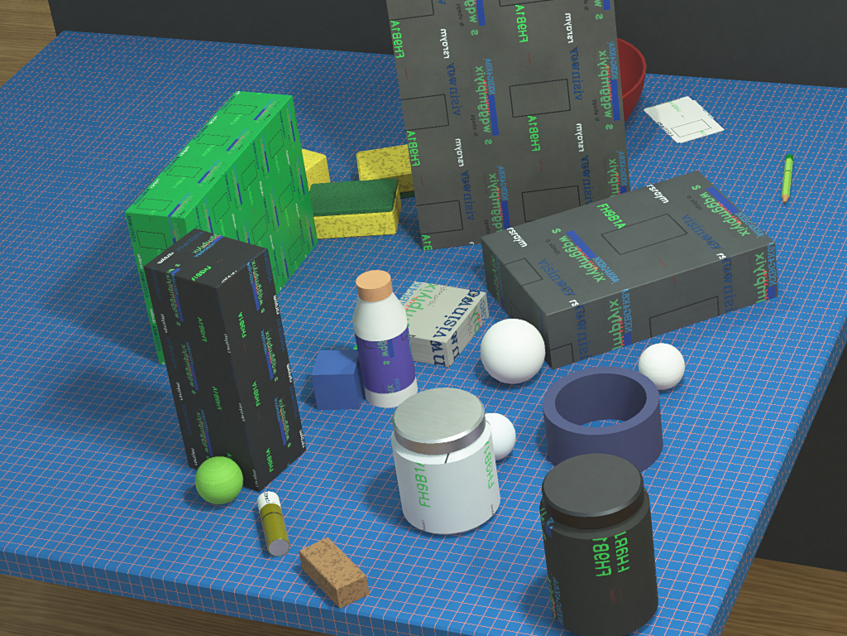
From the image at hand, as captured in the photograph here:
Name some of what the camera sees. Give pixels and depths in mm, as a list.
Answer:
- box (629,267): 1997 mm

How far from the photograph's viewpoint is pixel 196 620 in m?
2.784

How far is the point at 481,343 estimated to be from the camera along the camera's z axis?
6.432 ft

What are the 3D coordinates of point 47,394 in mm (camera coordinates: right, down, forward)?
(-343, 70, 2051)

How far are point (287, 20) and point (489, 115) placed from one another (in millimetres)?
542

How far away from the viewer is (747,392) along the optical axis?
1.919m

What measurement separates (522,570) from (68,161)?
0.890 m

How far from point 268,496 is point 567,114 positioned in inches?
19.50

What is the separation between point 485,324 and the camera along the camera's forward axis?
2.058 m

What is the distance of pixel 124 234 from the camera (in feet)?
7.475

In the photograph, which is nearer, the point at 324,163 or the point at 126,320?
the point at 126,320

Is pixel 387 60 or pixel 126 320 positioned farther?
pixel 387 60

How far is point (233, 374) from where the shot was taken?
1.821 m

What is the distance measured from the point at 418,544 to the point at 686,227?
43.2 centimetres

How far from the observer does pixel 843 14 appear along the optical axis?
90.51 inches

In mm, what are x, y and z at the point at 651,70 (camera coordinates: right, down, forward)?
(246, -266, 2424)

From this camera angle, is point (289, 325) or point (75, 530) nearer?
point (75, 530)

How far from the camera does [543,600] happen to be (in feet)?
5.661
